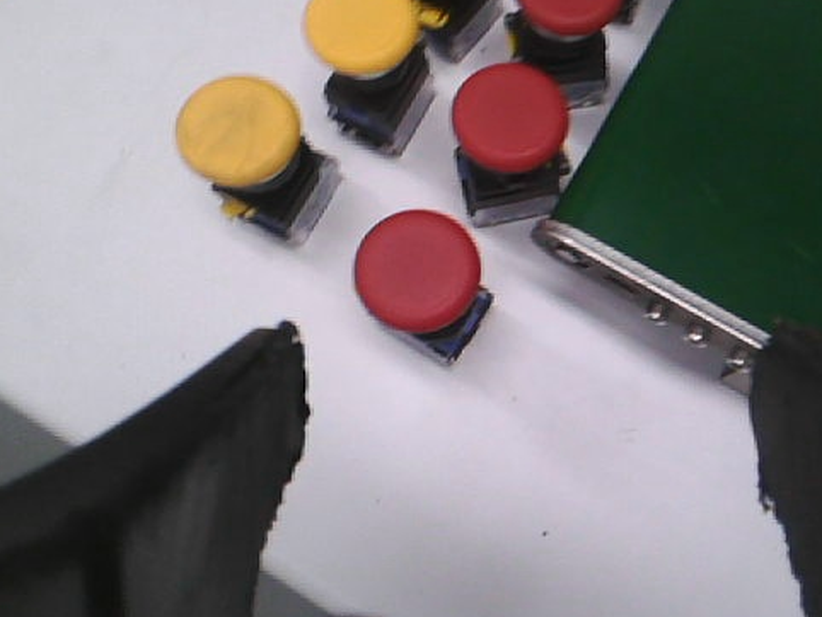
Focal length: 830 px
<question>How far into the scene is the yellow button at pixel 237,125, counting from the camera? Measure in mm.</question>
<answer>262mm.</answer>
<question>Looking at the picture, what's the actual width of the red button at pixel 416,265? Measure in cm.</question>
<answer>3.7cm.</answer>
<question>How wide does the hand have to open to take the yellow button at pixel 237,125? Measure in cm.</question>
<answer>3.8cm.</answer>
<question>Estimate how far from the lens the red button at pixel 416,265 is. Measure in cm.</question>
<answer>24.9cm.</answer>
